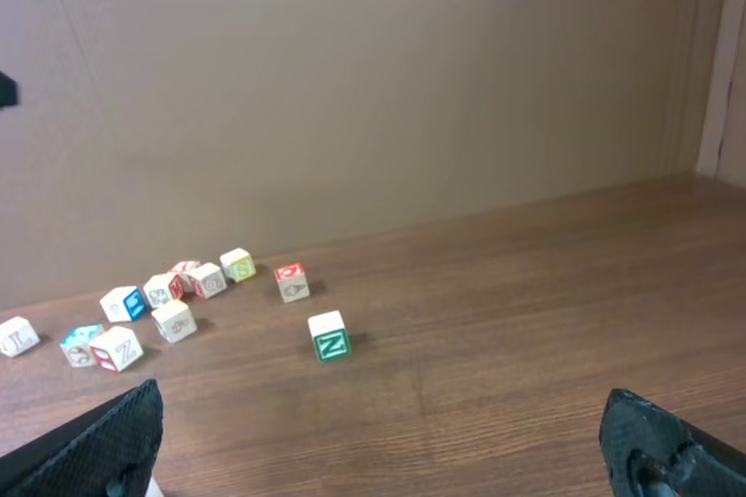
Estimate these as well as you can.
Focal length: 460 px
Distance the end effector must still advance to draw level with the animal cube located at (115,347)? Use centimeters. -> The animal cube located at (115,347) is 28.0 cm ahead.
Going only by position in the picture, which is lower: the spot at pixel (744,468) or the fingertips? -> The spot at pixel (744,468) is lower in the picture.
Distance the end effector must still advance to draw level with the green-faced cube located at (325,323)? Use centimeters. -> The green-faced cube located at (325,323) is 27.0 cm ahead.
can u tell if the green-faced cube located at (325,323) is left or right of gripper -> Left.
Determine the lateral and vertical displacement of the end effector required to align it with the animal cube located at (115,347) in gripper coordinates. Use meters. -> The alignment correction needed for the animal cube located at (115,347) in the tool frame is 0.257 m to the left and 0.200 m down.
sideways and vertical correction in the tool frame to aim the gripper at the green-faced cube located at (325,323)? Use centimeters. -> To center the green-faced cube located at (325,323) on the tool axis, the gripper moves 5.2 cm to the left and 16.3 cm down.
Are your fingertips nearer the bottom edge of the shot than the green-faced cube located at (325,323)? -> Yes.
